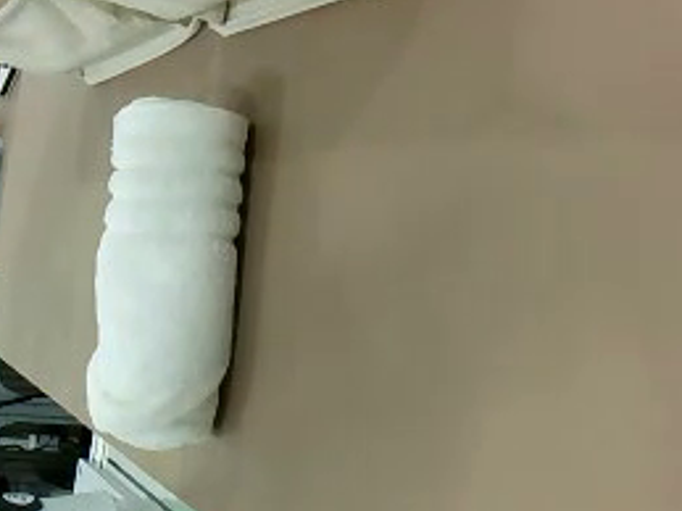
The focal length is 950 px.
<question>How far is the white towel located at x=167, y=267 from where the picture was taken in cm? Just the number.</question>
<answer>54.5</answer>
<question>Point x=446, y=127: more than 60 cm from the lens or not? (Y/N)</question>
<answer>N</answer>
<question>is point x=138, y=485 closer than 60 cm to the camera
(Y/N)</question>
<answer>N</answer>
<question>Is point x=656, y=304 or point x=425, y=90 the nearer one?</question>
<answer>point x=656, y=304</answer>
